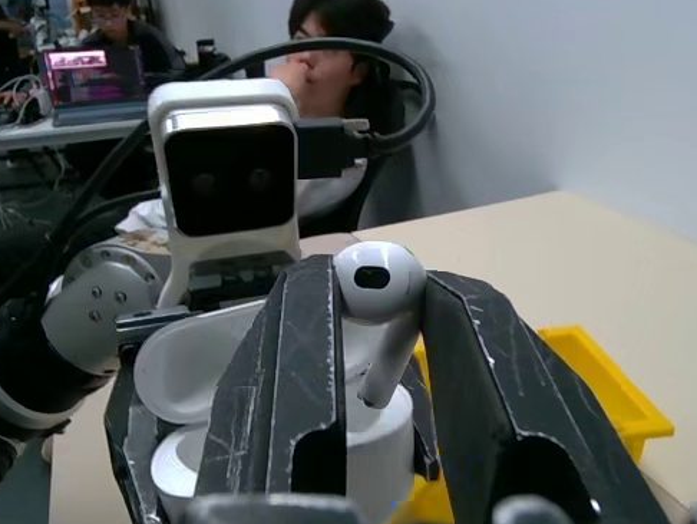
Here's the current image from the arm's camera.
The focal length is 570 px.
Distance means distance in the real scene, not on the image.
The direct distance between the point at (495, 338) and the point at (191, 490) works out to 8.2cm.
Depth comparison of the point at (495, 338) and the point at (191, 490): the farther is the point at (191, 490).
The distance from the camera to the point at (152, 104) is 17.1cm.
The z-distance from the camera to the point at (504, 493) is 6.5cm.
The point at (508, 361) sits 6.9cm from the camera.
